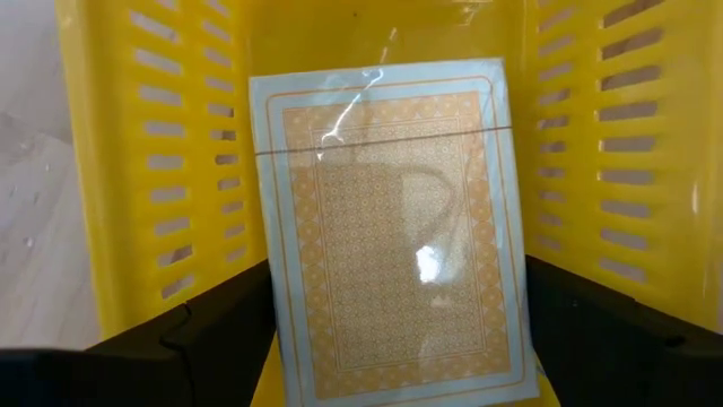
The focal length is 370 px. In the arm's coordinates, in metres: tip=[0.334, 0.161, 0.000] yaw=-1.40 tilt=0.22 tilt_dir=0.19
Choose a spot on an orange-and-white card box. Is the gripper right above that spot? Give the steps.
Orange-and-white card box: pixel (389, 226)
Where the gripper would land: (398, 271)
Offset right in the picture ≈ -0.004 m
Offset up in the picture ≈ 0.017 m
Picture right, in the arm's axes = (cos(yaw), sin(yaw)) = (cos(-1.40), sin(-1.40)) = (0.170, -0.985)
Picture up, in the arm's axes = (-sin(yaw), cos(yaw)) = (0.985, 0.170)
Move = offset right × picture right + offset up × picture up = -0.004 × (0.170, -0.985) + 0.017 × (0.985, 0.170) = (0.016, 0.007) m
Goal = tip + move = (0.334, 0.161) + (0.016, 0.007) = (0.350, 0.168) m
Length of the move = √(0.016² + 0.007²) = 0.017 m
Lined up (within 0.02 m)? 0.017 < 0.02, so yes
